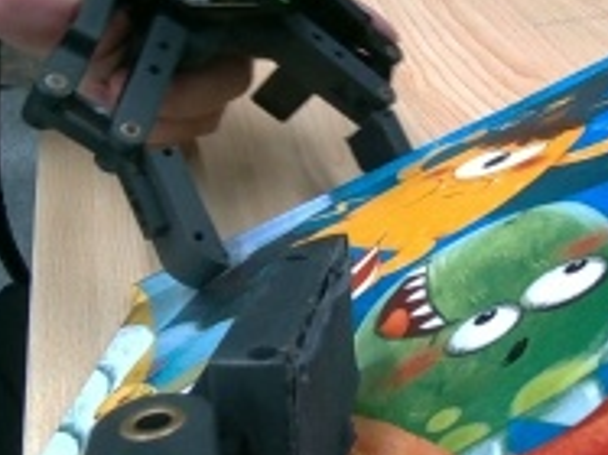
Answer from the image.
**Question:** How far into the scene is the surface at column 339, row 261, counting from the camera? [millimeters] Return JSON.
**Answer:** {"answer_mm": 99}

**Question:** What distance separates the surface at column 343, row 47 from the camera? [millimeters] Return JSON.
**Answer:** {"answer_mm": 271}

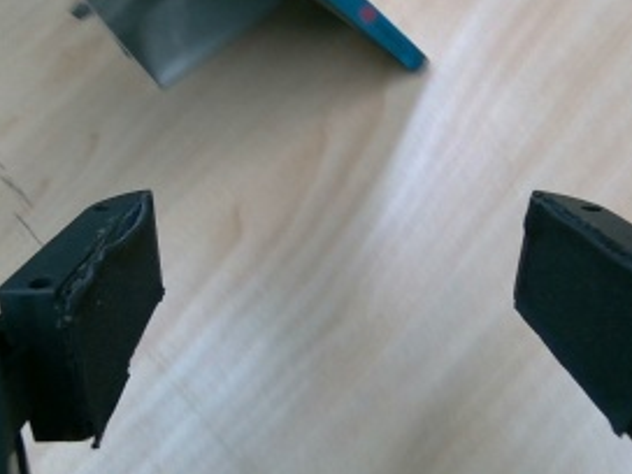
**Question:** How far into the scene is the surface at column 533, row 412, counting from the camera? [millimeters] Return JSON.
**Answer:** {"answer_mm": 151}

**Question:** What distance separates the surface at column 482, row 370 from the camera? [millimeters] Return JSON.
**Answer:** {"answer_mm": 160}

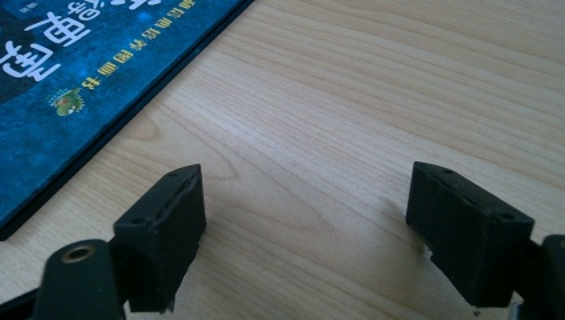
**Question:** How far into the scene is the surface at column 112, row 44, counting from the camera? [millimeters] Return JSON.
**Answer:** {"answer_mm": 141}

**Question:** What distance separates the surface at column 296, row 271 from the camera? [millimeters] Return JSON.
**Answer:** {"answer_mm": 97}

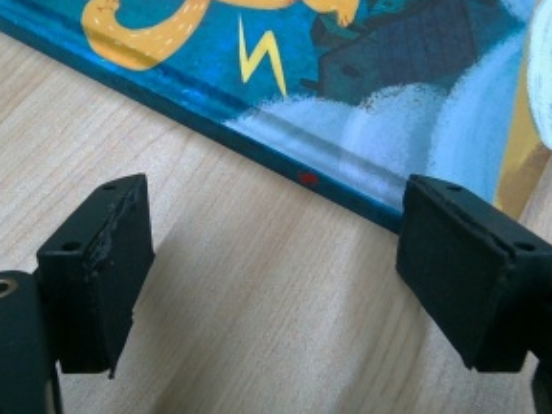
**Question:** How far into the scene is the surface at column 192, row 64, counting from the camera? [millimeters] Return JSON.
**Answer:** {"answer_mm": 128}

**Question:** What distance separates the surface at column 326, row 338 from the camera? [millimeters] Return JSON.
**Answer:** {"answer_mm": 100}

